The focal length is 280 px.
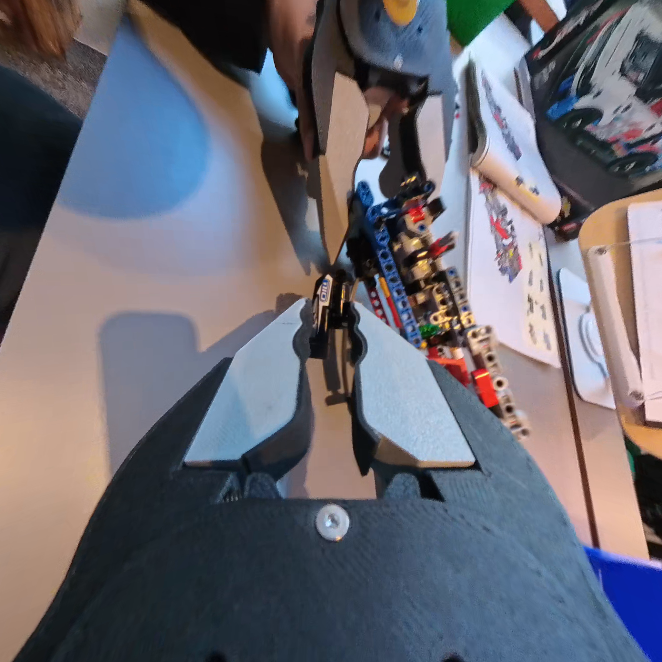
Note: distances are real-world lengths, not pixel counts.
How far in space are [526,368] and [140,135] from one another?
46.3 cm

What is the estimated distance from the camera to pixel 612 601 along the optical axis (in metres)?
0.285

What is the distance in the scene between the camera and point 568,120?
525 mm

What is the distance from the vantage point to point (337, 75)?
15.3 centimetres

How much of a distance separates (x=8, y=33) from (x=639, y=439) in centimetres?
157.2

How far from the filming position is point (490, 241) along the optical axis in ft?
1.245

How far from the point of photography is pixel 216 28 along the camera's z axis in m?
0.212

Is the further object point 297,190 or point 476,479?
point 297,190

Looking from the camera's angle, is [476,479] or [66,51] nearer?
[476,479]

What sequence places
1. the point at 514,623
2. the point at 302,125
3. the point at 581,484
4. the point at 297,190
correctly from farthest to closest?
the point at 581,484, the point at 297,190, the point at 302,125, the point at 514,623

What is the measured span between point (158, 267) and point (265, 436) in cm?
15.9

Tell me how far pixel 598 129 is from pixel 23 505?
821mm

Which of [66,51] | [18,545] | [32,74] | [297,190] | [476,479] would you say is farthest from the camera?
[66,51]

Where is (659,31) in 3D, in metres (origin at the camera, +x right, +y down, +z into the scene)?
(0.512, -0.467, 0.433)

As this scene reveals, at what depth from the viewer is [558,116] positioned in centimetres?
54.1

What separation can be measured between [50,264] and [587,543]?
597 millimetres

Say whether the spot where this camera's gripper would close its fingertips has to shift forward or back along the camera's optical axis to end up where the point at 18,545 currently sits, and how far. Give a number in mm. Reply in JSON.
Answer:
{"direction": "back", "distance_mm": 27}

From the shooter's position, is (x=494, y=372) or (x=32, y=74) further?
(x=32, y=74)

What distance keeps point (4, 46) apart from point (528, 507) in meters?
1.361

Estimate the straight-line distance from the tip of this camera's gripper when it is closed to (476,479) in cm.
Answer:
10.8

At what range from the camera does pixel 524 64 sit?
0.619 m

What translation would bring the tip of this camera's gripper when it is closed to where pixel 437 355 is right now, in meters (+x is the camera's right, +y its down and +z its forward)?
(0.073, 0.031, 0.037)

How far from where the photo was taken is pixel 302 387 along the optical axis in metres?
0.083

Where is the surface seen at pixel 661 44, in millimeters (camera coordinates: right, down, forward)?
(509, -441, 428)

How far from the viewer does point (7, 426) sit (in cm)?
13.2

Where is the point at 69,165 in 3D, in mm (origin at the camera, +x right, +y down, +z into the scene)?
(-155, -98, 165)

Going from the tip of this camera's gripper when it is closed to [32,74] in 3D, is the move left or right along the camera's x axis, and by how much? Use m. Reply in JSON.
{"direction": "left", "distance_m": 0.799}
